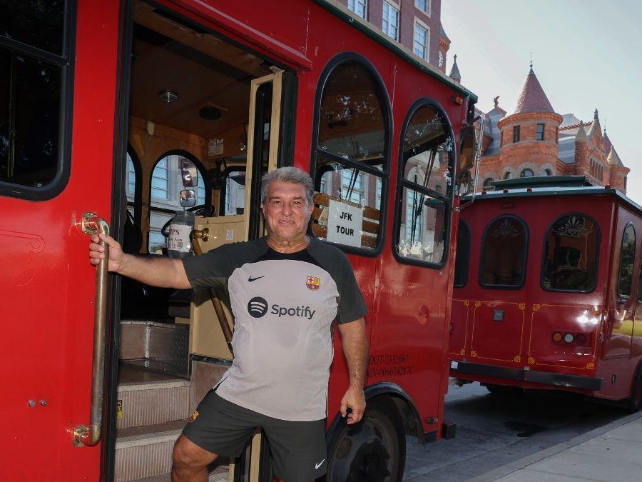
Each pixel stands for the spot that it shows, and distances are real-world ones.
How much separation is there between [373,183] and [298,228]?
1223 millimetres

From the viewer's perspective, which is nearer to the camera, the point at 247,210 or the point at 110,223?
the point at 110,223

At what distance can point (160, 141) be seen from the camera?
551cm

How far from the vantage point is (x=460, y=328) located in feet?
26.1

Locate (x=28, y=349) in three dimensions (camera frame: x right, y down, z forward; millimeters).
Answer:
(-968, 359, 1926)

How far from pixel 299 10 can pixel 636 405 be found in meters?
7.79

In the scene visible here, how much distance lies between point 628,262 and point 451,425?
4685mm

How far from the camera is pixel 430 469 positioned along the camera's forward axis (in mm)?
5373

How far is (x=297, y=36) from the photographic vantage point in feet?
10.1

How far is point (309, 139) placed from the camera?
10.3 ft

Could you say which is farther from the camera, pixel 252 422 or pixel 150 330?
pixel 150 330

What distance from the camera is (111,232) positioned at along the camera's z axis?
7.22ft

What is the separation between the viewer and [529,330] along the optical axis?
7449 mm

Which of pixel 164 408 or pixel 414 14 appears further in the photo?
pixel 414 14

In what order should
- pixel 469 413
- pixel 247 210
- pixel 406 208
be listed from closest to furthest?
pixel 247 210 < pixel 406 208 < pixel 469 413

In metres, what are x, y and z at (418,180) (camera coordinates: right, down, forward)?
(0.64, -0.40, 3.97)

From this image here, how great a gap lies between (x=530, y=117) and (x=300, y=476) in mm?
39647

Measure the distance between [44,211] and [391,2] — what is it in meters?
26.5

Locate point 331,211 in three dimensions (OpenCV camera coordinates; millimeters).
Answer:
(56, -167, 3334)

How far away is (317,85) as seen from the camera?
3.21 meters

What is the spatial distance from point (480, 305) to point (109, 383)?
249 inches

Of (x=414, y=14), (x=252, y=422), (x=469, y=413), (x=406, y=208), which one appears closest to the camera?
(x=252, y=422)

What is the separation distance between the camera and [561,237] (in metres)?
7.57
